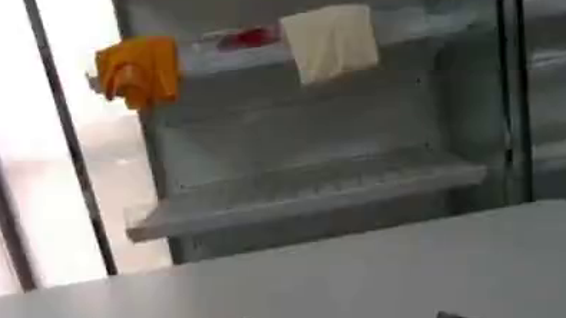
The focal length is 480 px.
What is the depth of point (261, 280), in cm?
54.2
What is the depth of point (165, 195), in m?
1.528
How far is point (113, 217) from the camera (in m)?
1.767
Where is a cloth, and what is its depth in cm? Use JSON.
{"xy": [331, 32], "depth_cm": 108.5}
